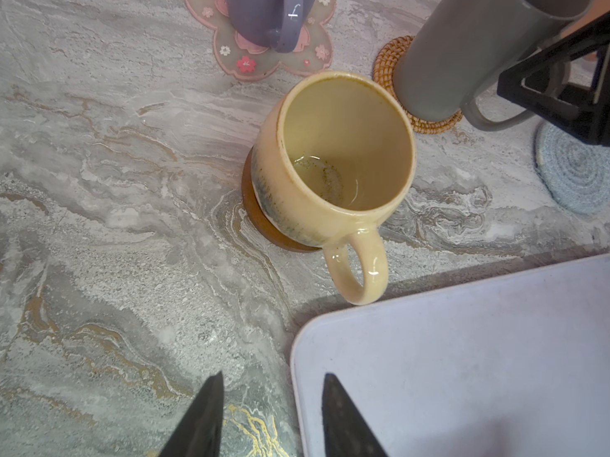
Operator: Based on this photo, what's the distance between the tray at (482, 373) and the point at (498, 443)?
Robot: ~5.2 cm
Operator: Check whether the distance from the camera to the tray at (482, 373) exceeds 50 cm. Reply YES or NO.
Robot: NO
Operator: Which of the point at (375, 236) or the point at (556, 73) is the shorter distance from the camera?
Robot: the point at (375, 236)
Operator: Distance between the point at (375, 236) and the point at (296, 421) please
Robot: ~15.1 cm
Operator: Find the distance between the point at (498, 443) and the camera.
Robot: ~25.7 cm
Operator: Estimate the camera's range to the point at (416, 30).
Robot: ~33.3 cm
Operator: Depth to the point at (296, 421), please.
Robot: ~21.5 cm
